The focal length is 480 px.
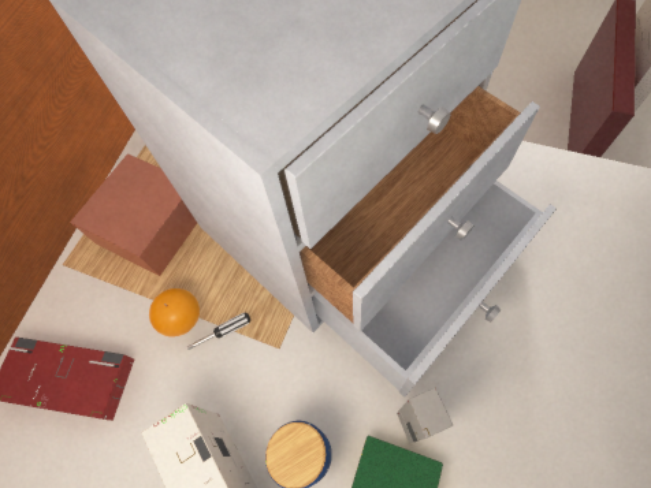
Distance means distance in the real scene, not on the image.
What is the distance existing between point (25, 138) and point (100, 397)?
580 mm

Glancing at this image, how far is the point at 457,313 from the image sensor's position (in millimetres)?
666

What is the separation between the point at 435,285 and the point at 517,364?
17.7 centimetres

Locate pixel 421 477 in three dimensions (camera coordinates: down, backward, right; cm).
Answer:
(32.3, -68.2, 13.4)

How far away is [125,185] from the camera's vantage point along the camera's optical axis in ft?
2.711

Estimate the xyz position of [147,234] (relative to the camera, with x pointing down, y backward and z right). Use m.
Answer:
(-0.016, -0.787, -0.283)

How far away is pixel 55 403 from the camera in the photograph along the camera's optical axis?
0.745 metres

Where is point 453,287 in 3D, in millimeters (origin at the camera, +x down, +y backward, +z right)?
(73, -797, 213)

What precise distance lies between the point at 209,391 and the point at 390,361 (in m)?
0.303

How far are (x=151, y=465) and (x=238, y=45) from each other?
2.030 feet

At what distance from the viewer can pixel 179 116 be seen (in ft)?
1.318

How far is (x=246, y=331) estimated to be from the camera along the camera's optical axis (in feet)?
2.649

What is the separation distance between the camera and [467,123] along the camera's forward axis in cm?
68.7

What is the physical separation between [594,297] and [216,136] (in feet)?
2.323

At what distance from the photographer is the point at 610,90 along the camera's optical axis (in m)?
1.621

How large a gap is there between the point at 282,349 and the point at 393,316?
0.611 feet

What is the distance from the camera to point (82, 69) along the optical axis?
1.097 meters

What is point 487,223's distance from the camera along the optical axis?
2.755ft
